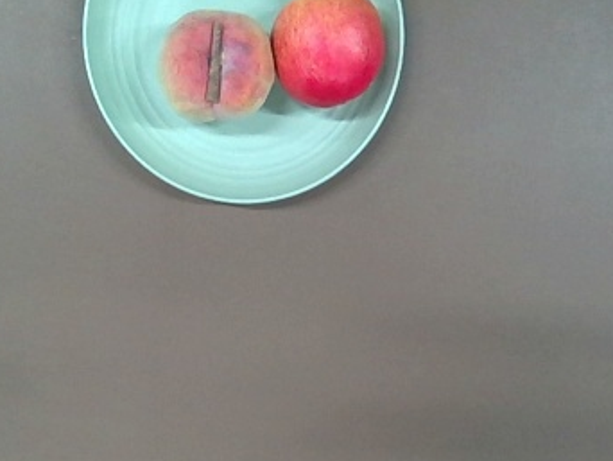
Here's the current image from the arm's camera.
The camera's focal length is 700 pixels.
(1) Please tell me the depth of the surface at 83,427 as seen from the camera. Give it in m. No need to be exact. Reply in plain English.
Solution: The surface at 83,427 appears at a camera distance of 0.56 m.
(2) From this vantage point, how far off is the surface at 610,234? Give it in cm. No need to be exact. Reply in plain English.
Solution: The depth of the surface at 610,234 is 56 cm.
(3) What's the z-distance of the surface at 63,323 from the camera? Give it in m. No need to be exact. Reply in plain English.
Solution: The distance from the camera to the surface at 63,323 is 0.54 m.
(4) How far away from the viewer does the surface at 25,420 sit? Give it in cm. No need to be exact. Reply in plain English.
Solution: The surface at 25,420 sits 55 cm from the camera.
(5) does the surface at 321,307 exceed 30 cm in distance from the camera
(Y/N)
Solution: Y
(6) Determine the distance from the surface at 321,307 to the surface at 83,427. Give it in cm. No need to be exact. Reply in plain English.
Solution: The segment joining the surface at 321,307 and the surface at 83,427 has a length of 22 cm.
